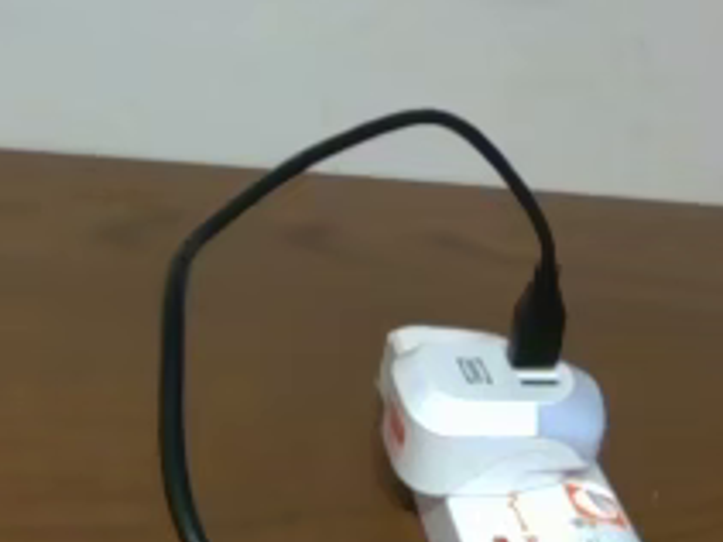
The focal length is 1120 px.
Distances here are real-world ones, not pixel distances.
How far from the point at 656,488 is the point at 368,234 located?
0.212m

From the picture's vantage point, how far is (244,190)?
589mm

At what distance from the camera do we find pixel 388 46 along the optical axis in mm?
604

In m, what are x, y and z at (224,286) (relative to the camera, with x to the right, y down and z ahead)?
(-0.061, 0.007, 0.497)

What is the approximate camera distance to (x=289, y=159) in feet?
2.046

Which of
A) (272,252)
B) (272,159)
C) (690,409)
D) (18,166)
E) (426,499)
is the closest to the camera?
(426,499)

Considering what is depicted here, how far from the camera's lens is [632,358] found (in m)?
0.500

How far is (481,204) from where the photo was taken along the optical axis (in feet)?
2.048

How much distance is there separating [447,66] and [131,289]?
0.230m

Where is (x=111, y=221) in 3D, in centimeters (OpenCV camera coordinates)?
(-12.0, -2.3, 53.7)

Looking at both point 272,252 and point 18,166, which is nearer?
point 272,252

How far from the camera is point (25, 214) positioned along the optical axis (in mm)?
530

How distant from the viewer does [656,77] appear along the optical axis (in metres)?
0.638

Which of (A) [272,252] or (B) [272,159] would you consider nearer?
(A) [272,252]

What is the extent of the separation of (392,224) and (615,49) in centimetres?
16.7

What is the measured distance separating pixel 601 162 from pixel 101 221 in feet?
0.970

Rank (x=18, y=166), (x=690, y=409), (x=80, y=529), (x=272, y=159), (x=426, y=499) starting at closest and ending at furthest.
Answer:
(x=80, y=529)
(x=426, y=499)
(x=690, y=409)
(x=18, y=166)
(x=272, y=159)

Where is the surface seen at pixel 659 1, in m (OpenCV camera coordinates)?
(0.163, -0.147, 0.617)

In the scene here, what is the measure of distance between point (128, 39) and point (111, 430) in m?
0.257

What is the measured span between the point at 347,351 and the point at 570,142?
0.248m

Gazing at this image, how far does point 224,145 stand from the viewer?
0.615 m

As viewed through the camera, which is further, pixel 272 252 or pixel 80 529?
pixel 272 252

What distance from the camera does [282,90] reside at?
60.5 cm
